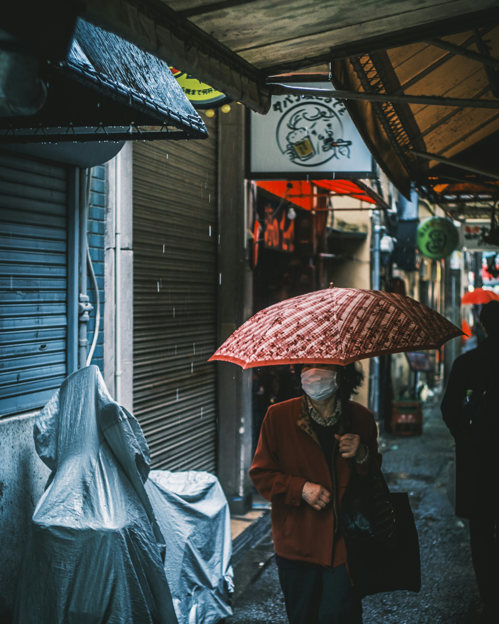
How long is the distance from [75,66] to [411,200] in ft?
16.2

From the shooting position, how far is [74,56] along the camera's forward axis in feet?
10.0

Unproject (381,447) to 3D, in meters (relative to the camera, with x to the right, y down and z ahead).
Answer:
(2.34, 2.41, 12.11)

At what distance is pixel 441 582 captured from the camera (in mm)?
5869

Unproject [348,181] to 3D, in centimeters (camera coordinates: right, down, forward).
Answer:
(143, -188, 993)

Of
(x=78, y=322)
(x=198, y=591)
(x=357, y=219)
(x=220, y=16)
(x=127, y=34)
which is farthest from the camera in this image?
(x=357, y=219)

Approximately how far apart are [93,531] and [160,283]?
3.66 metres

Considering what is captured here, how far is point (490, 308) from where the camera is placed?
5102 millimetres

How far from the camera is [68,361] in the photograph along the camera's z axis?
5221mm

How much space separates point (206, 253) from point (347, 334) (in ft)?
16.7

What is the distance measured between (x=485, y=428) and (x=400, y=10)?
306 centimetres

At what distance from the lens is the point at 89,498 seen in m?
3.83

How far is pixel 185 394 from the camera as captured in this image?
7.64 metres

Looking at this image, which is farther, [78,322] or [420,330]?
[78,322]

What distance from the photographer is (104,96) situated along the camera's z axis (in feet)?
12.5

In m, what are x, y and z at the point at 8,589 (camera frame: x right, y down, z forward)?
(-1.53, 1.77, 4.36)

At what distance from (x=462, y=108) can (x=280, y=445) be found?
161 inches

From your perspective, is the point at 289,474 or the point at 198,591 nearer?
the point at 289,474

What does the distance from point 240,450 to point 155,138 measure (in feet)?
17.2

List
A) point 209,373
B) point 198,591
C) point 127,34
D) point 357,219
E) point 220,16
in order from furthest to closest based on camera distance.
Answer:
point 357,219, point 209,373, point 198,591, point 220,16, point 127,34

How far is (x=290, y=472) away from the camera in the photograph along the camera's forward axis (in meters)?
3.66

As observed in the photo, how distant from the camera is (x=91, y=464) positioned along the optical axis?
3.94 metres

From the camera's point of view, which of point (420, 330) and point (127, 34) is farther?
point (420, 330)
